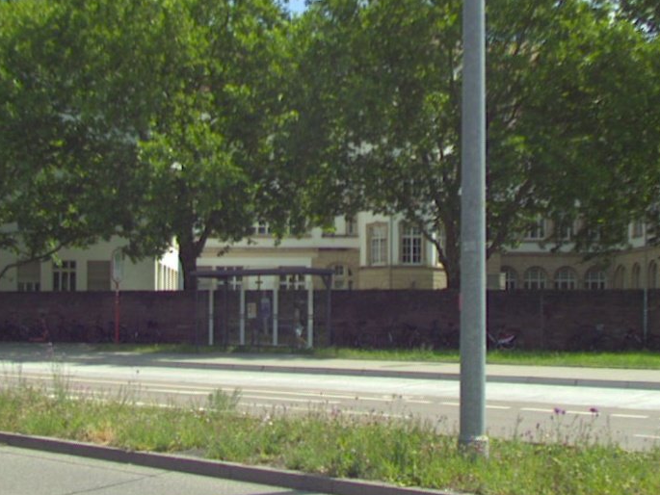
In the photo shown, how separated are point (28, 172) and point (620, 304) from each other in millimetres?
21967

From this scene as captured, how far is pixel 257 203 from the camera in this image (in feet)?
117

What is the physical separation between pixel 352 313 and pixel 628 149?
1157 centimetres

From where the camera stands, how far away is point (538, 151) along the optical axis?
1194 inches

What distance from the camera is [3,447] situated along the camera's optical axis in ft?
30.4

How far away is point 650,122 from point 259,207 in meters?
16.0

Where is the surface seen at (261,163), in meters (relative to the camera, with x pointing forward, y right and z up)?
(44.11, -3.22, 3.74)

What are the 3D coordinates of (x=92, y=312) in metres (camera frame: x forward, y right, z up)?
(40.32, -10.24, -2.70)

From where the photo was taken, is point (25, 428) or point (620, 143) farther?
point (620, 143)

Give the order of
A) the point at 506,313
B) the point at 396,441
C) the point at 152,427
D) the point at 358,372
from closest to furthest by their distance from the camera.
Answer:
the point at 396,441
the point at 152,427
the point at 358,372
the point at 506,313

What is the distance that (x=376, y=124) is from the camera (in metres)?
31.1

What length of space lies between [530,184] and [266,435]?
2652 centimetres

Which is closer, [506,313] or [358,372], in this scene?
[358,372]

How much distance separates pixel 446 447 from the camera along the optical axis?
7.48m

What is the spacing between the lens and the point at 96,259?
173 feet

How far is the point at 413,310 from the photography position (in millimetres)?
37188

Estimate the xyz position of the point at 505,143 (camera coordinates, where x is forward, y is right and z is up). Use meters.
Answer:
(30.13, 5.18, 3.03)

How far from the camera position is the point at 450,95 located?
39715 millimetres

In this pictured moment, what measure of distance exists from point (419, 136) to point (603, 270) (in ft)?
148

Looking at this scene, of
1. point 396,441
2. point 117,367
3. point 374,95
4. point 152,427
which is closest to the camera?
point 396,441

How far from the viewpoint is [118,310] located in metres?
34.5

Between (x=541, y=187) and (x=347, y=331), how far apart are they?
9.00 meters

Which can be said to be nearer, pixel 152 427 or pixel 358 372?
pixel 152 427
